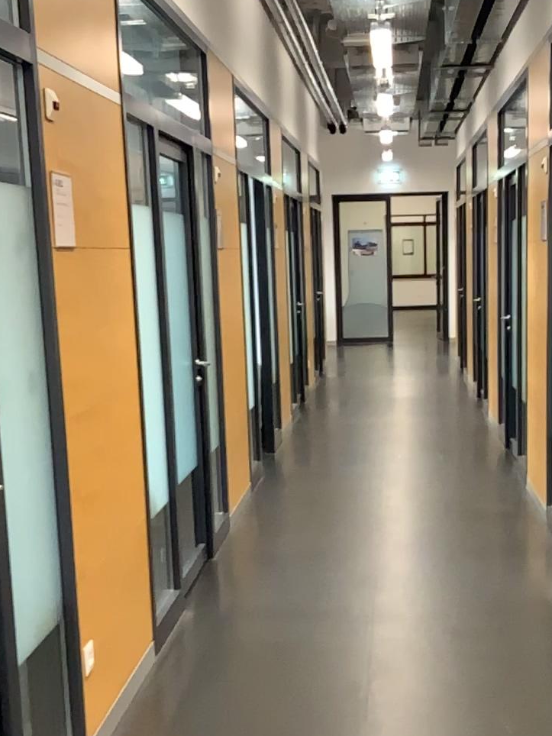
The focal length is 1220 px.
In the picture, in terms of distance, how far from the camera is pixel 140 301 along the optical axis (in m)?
4.61

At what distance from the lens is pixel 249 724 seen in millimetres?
3964

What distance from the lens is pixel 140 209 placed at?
4684 millimetres

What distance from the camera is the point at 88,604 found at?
4.06 m

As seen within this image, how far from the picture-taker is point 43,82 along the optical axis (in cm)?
353

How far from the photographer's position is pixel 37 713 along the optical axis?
3.54m

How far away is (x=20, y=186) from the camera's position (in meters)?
3.41
